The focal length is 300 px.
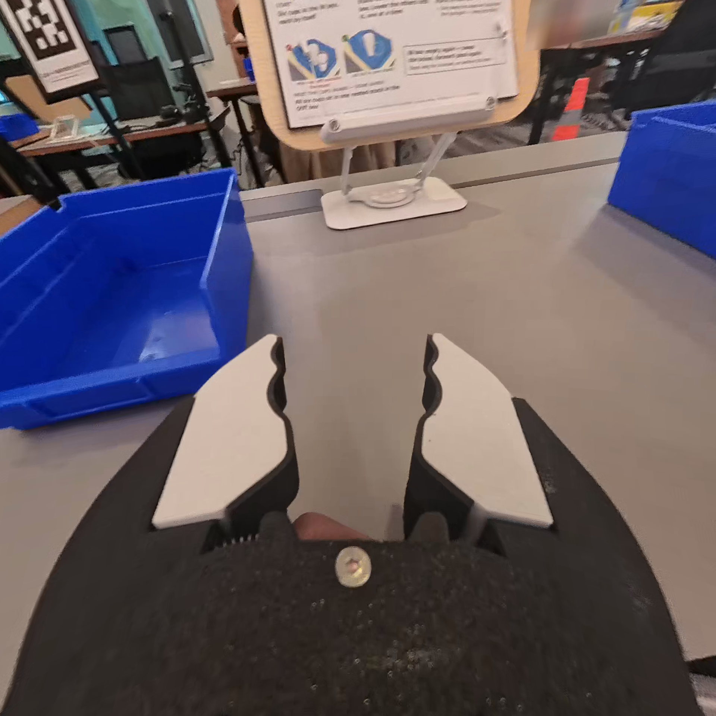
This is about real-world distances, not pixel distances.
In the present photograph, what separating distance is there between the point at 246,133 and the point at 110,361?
92.37 inches

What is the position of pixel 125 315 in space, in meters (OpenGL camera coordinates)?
(-0.272, 0.049, -0.351)

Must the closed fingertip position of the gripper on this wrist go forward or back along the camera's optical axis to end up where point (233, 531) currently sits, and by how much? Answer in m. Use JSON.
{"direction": "back", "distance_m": 0.080}

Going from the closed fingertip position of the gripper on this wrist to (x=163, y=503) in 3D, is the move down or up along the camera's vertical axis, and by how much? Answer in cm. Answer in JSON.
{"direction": "down", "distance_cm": 4.0}

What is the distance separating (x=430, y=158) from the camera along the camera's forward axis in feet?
1.573

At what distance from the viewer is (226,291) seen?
0.791 ft

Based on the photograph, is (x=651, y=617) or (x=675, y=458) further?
(x=675, y=458)

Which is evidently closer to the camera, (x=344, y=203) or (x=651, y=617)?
(x=651, y=617)

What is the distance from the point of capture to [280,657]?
40mm

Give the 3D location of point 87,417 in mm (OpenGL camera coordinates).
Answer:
(-228, -50, -253)

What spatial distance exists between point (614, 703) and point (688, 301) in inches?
15.08

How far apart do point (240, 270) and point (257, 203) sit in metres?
0.332

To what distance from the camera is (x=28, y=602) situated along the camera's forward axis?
0.167 metres

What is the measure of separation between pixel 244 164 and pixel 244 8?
242.7 centimetres

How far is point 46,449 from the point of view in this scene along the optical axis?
23.5 centimetres

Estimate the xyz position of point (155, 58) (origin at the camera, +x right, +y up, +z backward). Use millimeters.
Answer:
(-1451, 2147, -2155)

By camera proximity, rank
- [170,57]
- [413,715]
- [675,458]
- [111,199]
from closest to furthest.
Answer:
1. [413,715]
2. [675,458]
3. [111,199]
4. [170,57]

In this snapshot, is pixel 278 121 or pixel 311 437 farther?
pixel 278 121

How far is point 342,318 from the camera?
0.312 m

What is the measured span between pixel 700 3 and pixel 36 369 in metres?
3.277

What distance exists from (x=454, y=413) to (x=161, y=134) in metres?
2.479

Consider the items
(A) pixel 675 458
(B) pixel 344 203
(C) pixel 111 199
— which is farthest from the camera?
(B) pixel 344 203

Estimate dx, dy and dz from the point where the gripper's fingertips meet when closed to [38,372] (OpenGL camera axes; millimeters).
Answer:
(-292, -23, -132)

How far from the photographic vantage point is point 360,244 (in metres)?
0.421

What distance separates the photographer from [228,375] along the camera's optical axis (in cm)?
9.9

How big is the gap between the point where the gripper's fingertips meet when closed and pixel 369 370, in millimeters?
119

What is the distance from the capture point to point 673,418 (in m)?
0.205
